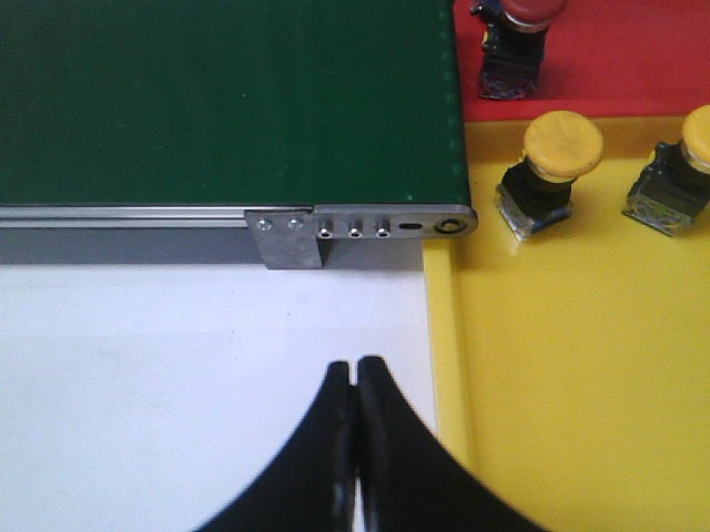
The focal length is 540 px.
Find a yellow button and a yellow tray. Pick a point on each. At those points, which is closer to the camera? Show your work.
Yellow button: at (563, 144), depth ≈ 26.5 cm
Yellow tray: at (570, 333), depth ≈ 30.3 cm
Comparison: 26.5 < 30.3
Closer to the camera: yellow button
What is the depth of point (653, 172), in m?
0.302
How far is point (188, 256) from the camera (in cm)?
33.7
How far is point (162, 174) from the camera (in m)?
0.276
